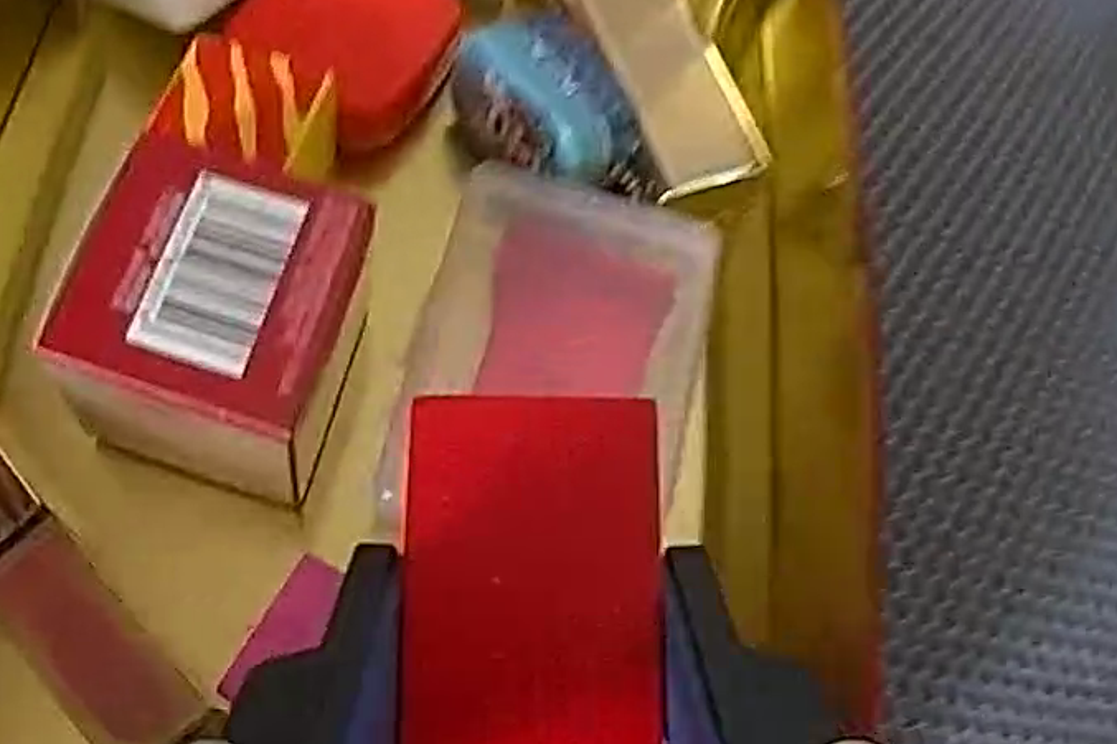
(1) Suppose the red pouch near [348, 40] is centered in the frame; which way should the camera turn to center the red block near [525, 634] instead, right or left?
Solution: right
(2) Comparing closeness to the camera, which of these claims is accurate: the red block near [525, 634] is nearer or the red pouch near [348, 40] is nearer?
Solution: the red block is nearer
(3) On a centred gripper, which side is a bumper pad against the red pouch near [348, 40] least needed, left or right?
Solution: right
